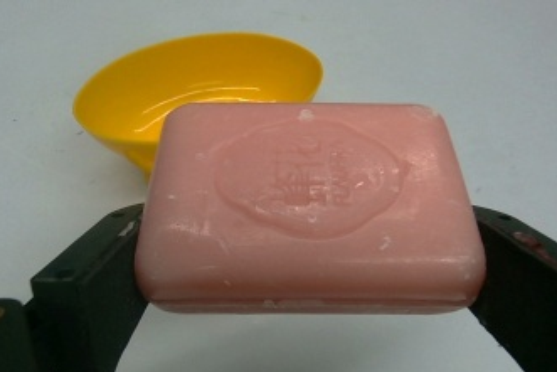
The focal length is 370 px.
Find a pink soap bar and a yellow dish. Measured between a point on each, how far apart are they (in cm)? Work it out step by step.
Pink soap bar: pixel (310, 219), depth ≈ 7.6 cm
Yellow dish: pixel (228, 66), depth ≈ 21.4 cm
Offset across the image ≈ 9.0 cm
Depth offset = 21.4 - 7.6 = 13.8 cm
Total distance = √(offset across the image² + depth offset²) = √(9.0² + 13.8²) = 16.5 cm
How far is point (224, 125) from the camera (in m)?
0.09
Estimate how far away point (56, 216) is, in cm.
20.1
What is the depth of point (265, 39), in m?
0.21
